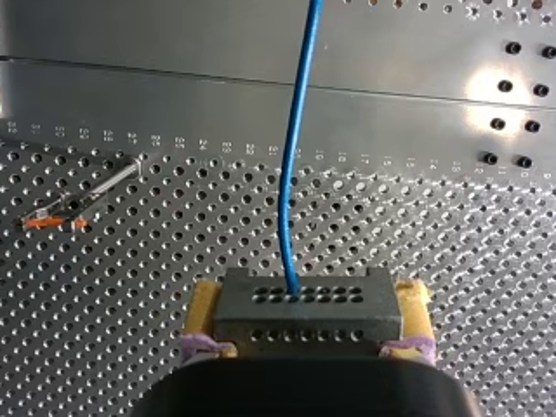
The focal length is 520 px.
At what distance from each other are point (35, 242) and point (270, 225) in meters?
0.21

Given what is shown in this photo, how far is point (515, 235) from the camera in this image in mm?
465

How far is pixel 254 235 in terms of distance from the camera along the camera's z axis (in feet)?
1.56

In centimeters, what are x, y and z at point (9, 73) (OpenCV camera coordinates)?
(-21.8, -10.9, 44.2)

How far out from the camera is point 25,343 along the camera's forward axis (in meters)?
0.51

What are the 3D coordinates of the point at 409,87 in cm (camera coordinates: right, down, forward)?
(10.9, -10.0, 43.2)

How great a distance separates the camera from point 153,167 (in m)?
0.46

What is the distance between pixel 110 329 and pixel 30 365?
89mm

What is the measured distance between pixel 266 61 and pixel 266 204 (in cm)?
12.1

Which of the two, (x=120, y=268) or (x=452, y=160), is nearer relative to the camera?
(x=452, y=160)

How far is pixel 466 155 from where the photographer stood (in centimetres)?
44.6

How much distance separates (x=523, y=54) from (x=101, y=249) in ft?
1.30

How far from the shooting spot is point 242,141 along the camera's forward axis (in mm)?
450

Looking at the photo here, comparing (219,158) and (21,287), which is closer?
(219,158)

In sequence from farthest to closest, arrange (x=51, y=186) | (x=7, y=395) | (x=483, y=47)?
(x=7, y=395), (x=51, y=186), (x=483, y=47)

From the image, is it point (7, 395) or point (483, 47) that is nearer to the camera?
point (483, 47)

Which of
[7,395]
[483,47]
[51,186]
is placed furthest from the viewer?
[7,395]

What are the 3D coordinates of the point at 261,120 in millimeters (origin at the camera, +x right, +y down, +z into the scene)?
(-14, -74, 444)

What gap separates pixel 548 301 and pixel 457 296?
8.6 cm

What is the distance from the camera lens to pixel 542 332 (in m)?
0.49

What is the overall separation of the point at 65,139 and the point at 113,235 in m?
0.09

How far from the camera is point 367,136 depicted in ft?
1.46

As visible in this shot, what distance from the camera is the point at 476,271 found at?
0.48m
